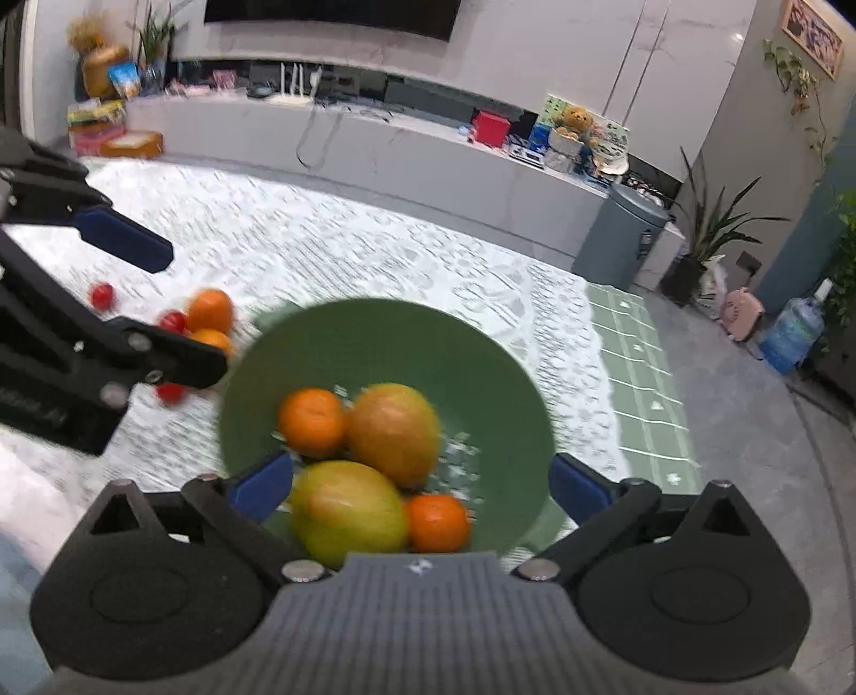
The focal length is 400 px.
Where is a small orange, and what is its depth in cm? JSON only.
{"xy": [313, 421], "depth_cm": 25.1}
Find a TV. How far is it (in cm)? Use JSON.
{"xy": [429, 17], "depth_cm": 114.4}
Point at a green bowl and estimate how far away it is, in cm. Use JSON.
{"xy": [352, 344], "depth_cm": 29.0}
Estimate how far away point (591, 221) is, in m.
1.441
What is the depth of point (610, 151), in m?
1.391
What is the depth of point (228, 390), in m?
0.204
